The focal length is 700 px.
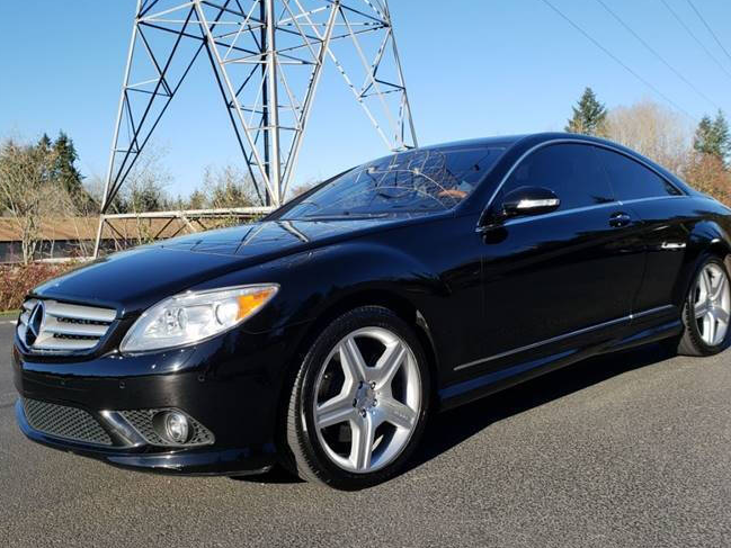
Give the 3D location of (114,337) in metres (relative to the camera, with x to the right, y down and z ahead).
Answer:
(-0.92, 0.23, 2.52)

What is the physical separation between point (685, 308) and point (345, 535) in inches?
130

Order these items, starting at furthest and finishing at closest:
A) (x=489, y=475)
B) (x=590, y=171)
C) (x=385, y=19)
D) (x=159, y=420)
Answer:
(x=385, y=19)
(x=590, y=171)
(x=489, y=475)
(x=159, y=420)

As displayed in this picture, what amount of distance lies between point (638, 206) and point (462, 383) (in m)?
1.97

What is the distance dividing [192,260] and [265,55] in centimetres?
1067

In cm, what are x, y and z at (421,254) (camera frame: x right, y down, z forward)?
(25, -8, 311)

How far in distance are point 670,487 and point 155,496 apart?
2.02 metres

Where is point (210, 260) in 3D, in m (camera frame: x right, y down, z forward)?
(-0.63, -0.05, 2.83)

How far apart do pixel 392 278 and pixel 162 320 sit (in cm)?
95

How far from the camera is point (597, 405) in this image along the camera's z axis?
3.91m

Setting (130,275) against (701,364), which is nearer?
(130,275)

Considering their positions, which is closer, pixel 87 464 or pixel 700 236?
pixel 87 464

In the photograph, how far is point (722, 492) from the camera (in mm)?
2732

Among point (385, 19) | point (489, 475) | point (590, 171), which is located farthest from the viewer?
point (385, 19)

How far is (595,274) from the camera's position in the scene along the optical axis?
391 centimetres

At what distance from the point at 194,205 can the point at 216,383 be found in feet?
64.5

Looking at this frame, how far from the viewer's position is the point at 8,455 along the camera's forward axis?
3.36m

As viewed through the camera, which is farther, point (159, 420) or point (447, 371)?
point (447, 371)

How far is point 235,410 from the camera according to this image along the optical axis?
2.46 meters

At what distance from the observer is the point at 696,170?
50.4 m

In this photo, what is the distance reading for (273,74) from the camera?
11792mm

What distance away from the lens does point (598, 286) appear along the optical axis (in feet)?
12.9

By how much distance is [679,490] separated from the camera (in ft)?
9.04
